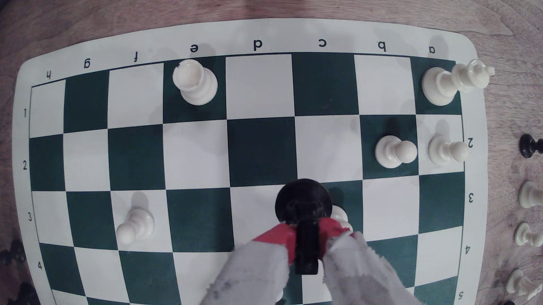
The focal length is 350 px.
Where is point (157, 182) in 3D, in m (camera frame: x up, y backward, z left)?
(-0.013, -0.189, 0.073)

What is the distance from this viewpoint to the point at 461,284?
8.12 inches

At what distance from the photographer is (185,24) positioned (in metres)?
0.19

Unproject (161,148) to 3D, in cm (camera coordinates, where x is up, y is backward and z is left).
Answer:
(0.7, -18.8, 7.0)

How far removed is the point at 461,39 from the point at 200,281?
23.5 centimetres

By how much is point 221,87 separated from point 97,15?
10.8 centimetres

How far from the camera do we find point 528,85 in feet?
0.68

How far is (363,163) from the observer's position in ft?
0.65

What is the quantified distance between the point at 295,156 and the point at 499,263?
184mm

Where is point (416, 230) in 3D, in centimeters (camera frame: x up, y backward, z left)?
(-4.4, -20.1, -8.2)

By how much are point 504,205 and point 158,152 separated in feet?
0.79

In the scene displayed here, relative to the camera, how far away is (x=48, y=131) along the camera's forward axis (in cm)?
18.1

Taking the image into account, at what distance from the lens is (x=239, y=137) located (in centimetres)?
19.2

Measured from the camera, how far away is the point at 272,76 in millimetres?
192

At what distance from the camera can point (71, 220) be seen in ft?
0.60

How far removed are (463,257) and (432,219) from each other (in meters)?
0.04

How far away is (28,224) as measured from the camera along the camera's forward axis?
0.18 metres

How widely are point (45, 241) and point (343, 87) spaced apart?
0.747 ft
